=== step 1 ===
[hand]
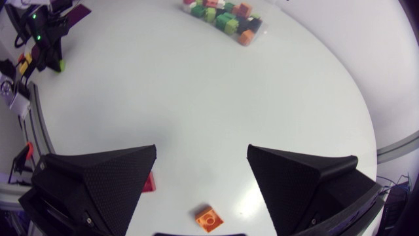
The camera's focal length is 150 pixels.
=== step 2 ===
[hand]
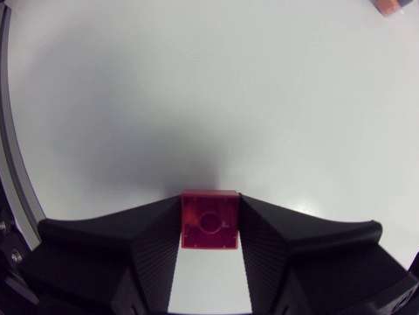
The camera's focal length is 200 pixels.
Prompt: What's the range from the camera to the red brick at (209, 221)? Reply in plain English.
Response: The range from the camera to the red brick at (209, 221) is 10.5 centimeters.

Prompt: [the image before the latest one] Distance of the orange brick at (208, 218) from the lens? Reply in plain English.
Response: The depth of the orange brick at (208, 218) is 18.0 centimeters.

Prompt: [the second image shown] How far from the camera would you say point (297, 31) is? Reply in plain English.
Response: The picture puts point (297, 31) at a depth of 14.2 centimeters.

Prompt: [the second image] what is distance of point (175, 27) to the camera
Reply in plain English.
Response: The distance between the camera and point (175, 27) comes out to 13.9 centimeters.

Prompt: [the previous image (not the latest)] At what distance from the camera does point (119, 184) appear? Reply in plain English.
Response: Seen from the camera, point (119, 184) lies at a depth of 6.3 centimeters.

